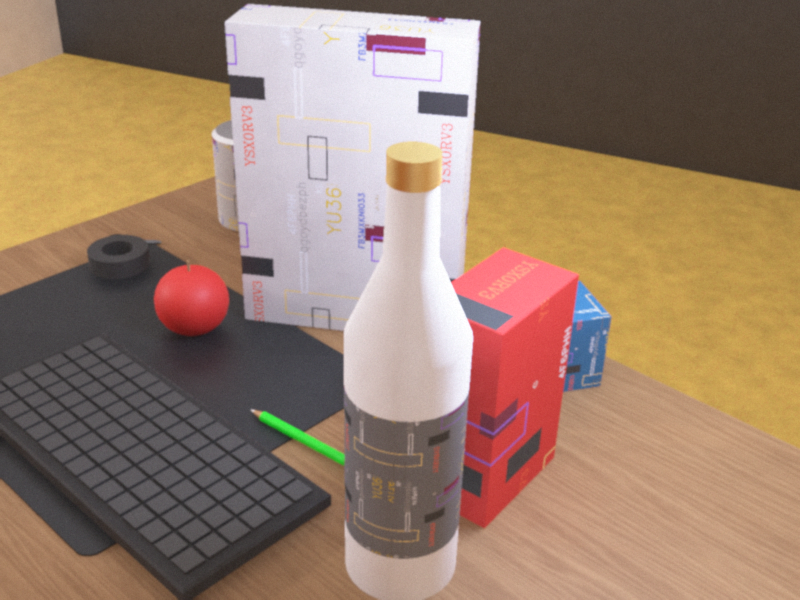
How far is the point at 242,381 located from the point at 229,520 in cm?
18.6

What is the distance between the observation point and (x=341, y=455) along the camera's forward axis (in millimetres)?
749

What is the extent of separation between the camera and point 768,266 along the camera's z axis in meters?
2.897

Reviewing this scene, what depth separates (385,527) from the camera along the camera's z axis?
1.991 feet

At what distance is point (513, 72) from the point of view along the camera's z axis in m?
3.609

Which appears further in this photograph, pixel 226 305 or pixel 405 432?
pixel 226 305

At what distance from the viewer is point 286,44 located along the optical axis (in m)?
0.782

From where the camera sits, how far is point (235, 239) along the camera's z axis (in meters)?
1.070

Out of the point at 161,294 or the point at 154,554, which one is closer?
the point at 154,554

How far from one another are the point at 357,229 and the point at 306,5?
320.1cm

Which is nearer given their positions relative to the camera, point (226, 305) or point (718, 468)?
point (718, 468)

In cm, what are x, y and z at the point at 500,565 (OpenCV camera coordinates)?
(6.9, 18.2, 67.0)

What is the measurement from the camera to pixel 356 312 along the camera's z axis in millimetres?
563

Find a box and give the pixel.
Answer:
(512, 375)

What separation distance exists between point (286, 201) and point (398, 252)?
342 mm

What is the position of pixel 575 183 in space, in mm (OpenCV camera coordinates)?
(608, -404, 3378)

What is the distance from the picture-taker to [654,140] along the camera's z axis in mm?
3502

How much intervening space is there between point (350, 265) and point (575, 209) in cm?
242.0
